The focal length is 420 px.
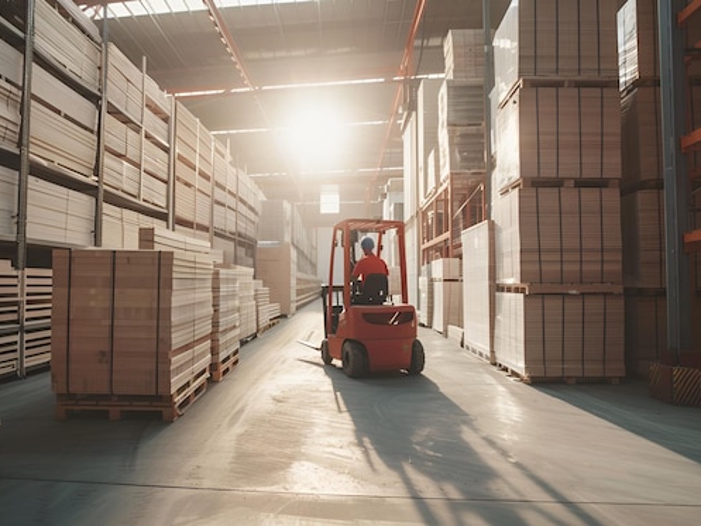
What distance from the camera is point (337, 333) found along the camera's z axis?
251 inches

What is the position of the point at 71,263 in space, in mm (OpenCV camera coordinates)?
(-2634, 0, 3830)

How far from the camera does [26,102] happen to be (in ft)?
17.0

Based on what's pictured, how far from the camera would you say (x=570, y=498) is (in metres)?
2.65

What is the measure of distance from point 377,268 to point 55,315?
397 cm

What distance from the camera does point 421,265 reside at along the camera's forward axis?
14.2 metres

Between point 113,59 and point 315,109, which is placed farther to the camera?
point 315,109

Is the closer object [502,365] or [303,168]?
[502,365]

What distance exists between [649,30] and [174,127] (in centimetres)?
876

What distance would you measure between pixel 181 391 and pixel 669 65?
657cm

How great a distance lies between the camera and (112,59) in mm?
7113

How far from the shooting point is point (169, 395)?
385 cm

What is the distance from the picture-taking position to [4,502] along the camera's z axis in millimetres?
2357

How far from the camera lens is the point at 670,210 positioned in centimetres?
510

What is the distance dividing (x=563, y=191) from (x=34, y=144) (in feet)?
23.5

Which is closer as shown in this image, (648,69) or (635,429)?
(635,429)

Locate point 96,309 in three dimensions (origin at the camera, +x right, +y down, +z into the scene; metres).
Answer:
(-2.39, 0.44, 3.84)

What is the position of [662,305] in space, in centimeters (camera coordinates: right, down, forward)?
(416, 57, 600)

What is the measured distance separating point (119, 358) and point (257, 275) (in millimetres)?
11842

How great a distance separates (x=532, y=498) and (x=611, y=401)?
293 centimetres

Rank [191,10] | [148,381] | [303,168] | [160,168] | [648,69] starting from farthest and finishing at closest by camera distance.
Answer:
[303,168], [191,10], [160,168], [648,69], [148,381]

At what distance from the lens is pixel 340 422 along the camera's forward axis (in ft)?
13.1

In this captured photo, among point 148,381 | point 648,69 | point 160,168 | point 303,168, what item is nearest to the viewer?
point 148,381
